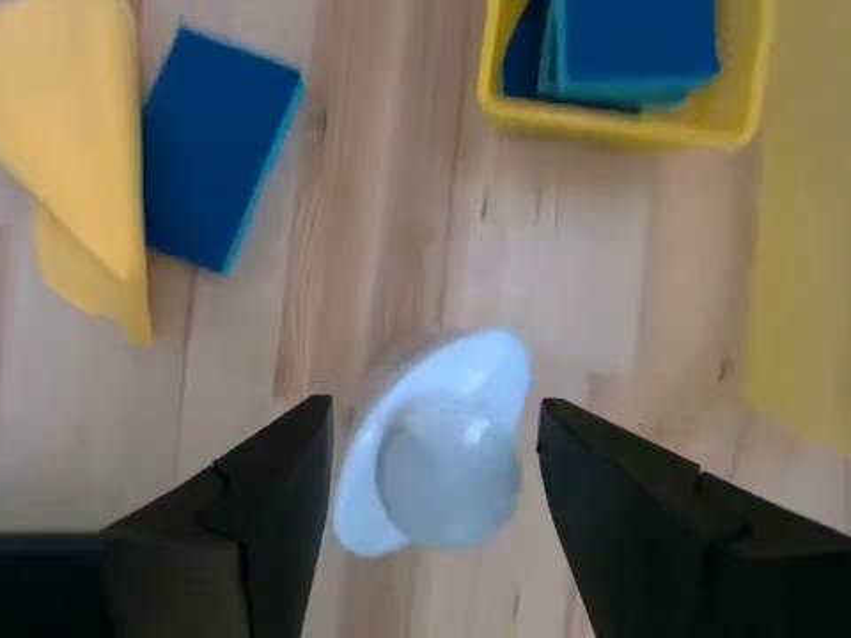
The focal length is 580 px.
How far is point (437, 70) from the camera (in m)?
0.290
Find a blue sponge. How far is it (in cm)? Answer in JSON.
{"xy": [224, 100], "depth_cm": 27.5}
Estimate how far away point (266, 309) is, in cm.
28.7
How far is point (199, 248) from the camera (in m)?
0.276
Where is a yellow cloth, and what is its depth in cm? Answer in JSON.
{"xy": [34, 82], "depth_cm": 26.9}
